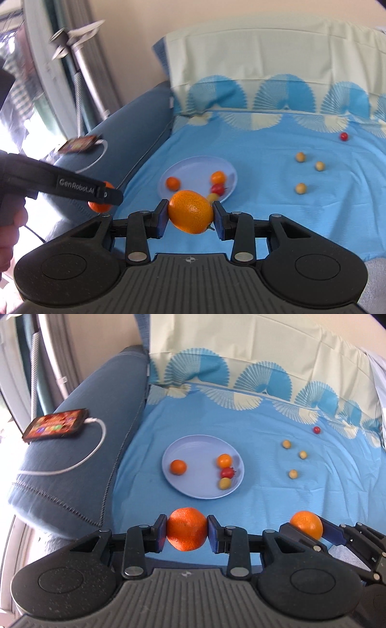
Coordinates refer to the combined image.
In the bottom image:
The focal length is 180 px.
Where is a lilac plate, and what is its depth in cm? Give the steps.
Pixel: (183, 444)
Opposite edges: (161, 466), (244, 466)
Size in the image = 244 - 161 = 83 px
True size ≈ 19.5 cm
Depth = focal length · true size / size in the image = 180 · 19.5 / 83 = 42.3 cm
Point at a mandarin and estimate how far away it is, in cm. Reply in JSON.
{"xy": [187, 529], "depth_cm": 13.0}
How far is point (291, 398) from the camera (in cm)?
64.5
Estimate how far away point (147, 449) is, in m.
0.461
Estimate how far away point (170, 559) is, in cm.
30.6
